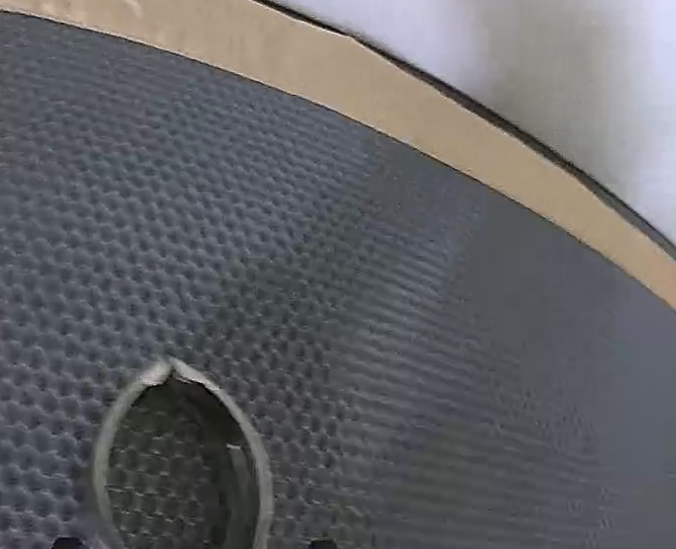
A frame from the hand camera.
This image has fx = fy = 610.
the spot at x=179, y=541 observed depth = 5.7 inches
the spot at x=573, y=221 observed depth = 13.4 inches
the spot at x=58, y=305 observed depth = 6.2 inches
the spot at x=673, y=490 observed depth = 11.5 inches
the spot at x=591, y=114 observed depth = 14.0 inches
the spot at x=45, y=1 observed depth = 8.2 inches
